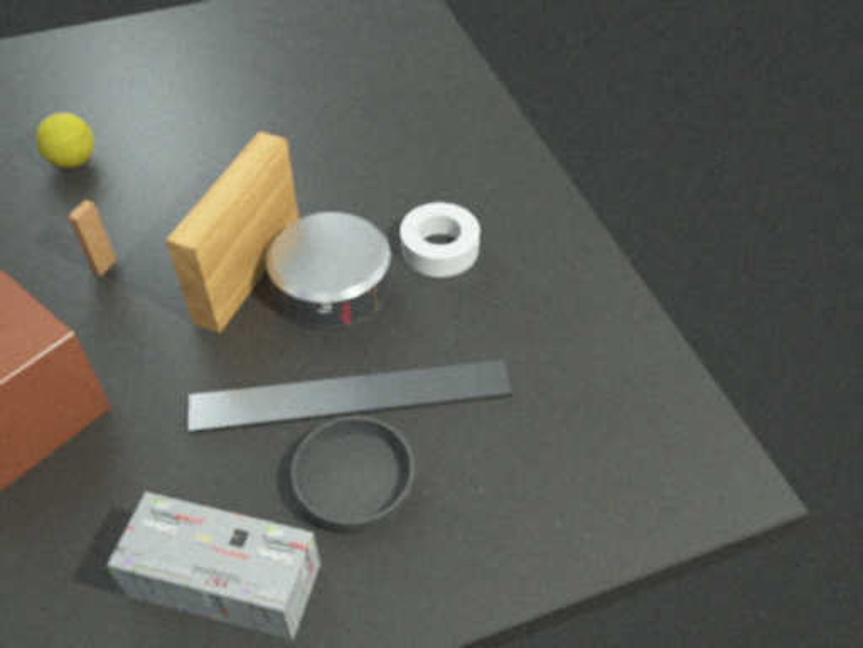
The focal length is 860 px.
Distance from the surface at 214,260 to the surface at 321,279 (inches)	2.7
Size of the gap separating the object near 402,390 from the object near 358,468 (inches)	0.5
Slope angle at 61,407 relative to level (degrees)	90
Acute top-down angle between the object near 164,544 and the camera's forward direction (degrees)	76
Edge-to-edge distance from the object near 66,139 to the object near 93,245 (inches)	3.9
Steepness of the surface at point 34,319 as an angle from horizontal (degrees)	0
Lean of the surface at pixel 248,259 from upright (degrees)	0
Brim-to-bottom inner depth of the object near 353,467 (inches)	0.5
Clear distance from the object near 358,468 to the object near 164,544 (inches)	0.8
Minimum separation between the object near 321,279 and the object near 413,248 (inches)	0.6
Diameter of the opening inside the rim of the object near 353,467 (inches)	2.6
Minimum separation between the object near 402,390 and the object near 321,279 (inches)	1.7
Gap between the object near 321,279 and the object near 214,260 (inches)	0.3
